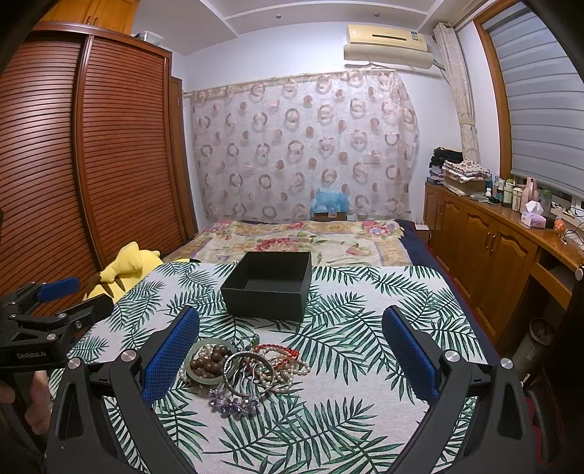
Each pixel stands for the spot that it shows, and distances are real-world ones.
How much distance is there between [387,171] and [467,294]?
4.358ft

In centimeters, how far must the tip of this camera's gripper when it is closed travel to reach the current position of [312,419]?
16.1

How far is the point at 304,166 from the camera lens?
82.52 inches

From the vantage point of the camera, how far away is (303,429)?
0.176 metres

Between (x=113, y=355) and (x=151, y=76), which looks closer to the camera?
(x=113, y=355)

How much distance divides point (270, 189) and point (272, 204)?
0.161 metres

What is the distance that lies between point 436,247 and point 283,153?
67.27 inches

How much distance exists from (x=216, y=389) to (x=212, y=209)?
2.408 meters

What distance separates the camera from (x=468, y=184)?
1.227 metres

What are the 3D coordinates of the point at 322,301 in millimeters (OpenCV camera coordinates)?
(54, 95, 373)

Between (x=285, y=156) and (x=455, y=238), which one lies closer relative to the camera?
(x=455, y=238)

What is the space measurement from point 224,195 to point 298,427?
2.379 meters

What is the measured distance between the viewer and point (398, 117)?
5.633ft

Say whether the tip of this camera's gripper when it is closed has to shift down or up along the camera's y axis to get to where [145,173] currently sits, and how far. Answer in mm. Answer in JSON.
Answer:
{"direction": "up", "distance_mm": 459}

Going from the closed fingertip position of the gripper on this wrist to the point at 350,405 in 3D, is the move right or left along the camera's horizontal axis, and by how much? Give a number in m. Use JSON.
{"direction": "right", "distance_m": 0.065}

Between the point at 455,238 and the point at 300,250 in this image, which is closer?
the point at 300,250

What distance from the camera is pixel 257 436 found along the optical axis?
0.169 meters

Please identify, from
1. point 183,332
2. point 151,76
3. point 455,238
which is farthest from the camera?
point 455,238

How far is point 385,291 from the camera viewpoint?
37.4 cm

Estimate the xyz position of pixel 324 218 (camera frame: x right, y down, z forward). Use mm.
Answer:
(305, -248, 2016)

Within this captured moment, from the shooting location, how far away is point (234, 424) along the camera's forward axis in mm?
182

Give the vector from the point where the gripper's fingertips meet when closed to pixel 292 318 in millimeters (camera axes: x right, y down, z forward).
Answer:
(3, 75, 202)

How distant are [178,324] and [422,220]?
245.3 centimetres

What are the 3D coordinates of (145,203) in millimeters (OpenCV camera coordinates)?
(-831, -244, 1078)

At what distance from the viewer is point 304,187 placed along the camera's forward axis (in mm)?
2180

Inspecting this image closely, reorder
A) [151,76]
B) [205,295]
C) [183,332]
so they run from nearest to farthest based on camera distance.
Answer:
[183,332], [205,295], [151,76]

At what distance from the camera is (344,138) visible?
1.928m
